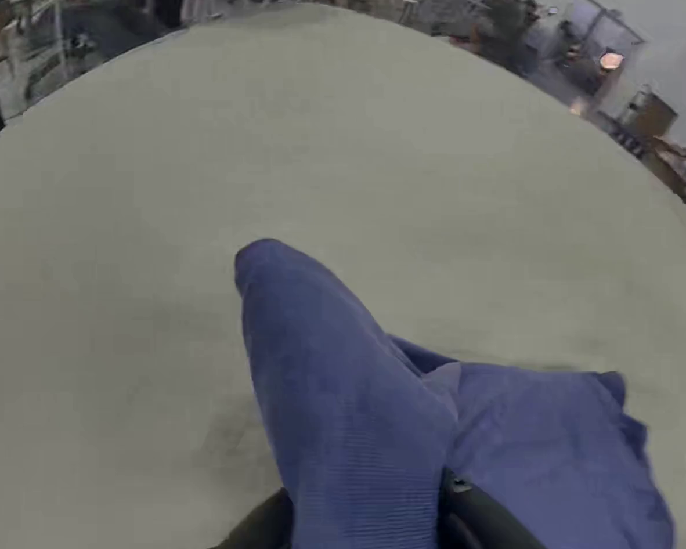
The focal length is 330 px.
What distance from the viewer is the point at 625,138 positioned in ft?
12.288

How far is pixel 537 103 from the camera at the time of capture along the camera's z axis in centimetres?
78.6

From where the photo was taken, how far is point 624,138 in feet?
12.391

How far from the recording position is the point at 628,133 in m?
3.643

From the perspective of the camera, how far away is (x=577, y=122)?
2.775 ft

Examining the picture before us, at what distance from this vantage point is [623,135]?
3.771m
